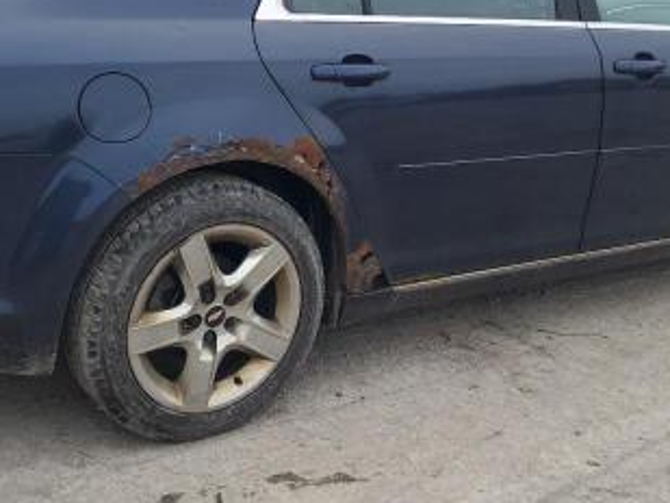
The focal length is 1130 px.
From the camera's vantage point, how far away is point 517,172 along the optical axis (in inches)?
142

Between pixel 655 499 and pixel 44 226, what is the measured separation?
1786 millimetres

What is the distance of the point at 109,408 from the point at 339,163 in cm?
92

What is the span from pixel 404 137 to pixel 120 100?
2.93 feet

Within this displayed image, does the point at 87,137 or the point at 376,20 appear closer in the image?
the point at 87,137

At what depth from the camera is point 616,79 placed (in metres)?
3.77

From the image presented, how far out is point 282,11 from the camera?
3.12 metres

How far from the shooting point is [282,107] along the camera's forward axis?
309 centimetres

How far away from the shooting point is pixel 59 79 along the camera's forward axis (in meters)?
2.75

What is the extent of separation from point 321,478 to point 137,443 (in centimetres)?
53

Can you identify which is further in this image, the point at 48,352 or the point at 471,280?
the point at 471,280

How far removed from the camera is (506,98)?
3.52 meters

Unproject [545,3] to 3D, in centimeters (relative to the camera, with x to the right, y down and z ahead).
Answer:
(69, -82, 370)

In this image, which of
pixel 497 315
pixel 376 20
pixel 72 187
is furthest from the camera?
pixel 497 315

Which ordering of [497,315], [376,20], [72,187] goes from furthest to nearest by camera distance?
[497,315] → [376,20] → [72,187]

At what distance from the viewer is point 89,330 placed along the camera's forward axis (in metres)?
2.95

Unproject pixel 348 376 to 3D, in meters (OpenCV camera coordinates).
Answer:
(0.04, 0.40, 3.73)

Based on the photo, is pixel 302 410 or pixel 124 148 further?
pixel 302 410

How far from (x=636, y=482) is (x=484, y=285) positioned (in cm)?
82

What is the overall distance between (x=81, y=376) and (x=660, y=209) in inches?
86.3

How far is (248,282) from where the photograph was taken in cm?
316

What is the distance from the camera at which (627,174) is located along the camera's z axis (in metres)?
3.92

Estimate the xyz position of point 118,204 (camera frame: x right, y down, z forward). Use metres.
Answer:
(-0.55, -0.12, 2.85)
